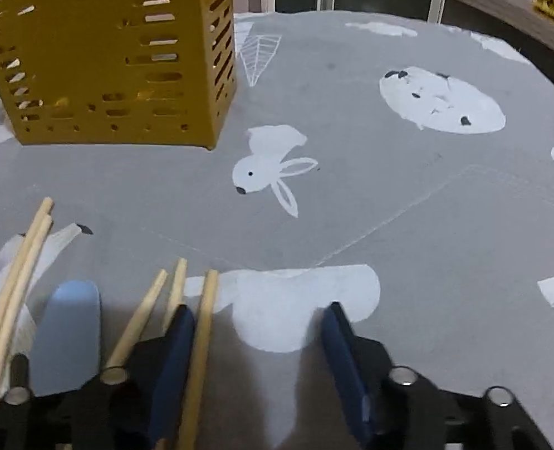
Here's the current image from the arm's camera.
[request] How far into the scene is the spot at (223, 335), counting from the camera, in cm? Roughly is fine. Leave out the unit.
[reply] 12
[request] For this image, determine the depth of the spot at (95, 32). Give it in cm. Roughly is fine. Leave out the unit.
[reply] 13
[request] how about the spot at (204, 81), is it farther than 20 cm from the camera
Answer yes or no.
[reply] no
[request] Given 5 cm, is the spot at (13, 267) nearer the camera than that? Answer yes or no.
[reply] no
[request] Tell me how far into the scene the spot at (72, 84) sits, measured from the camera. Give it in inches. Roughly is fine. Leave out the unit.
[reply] 6
